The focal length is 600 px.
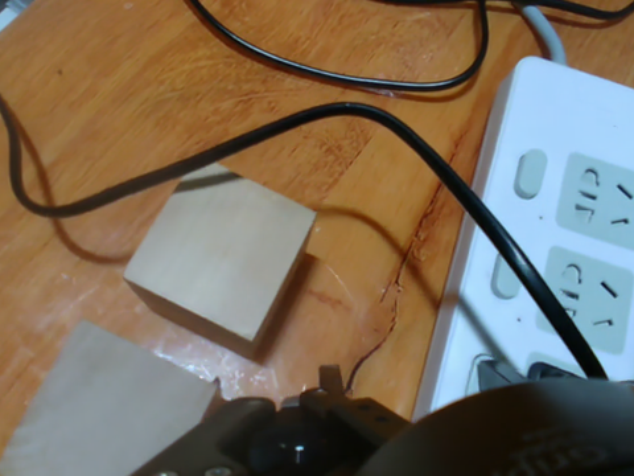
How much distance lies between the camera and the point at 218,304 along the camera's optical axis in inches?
7.64

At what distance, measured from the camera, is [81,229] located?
9.75 inches

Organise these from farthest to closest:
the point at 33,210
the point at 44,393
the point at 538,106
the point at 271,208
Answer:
1. the point at 538,106
2. the point at 33,210
3. the point at 271,208
4. the point at 44,393

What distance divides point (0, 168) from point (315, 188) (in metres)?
0.134

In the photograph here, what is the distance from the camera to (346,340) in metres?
0.243

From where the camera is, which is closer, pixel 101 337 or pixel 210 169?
pixel 101 337

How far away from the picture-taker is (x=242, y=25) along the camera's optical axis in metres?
0.287

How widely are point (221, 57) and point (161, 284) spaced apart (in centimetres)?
13.2

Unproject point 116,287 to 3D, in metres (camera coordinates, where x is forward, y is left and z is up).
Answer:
(0.241, 0.081, -0.020)

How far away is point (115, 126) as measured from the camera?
0.264m

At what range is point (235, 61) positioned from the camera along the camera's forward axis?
0.921 ft

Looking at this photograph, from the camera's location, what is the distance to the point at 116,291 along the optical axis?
0.789 ft

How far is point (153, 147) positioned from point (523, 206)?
0.158 meters

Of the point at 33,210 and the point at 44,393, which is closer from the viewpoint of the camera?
the point at 44,393

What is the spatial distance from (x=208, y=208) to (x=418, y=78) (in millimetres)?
137

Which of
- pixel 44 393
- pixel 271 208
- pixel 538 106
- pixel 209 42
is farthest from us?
pixel 209 42

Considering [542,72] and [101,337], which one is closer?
[101,337]

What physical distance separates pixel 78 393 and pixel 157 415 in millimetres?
25

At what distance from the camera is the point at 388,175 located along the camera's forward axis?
26.9cm

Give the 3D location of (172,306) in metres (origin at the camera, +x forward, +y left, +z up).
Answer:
(0.201, 0.049, -0.023)

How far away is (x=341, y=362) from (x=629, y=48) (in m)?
0.217

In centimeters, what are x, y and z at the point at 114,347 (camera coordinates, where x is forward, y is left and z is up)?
(18.4, 6.3, -3.4)

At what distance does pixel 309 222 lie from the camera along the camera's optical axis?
20.6cm
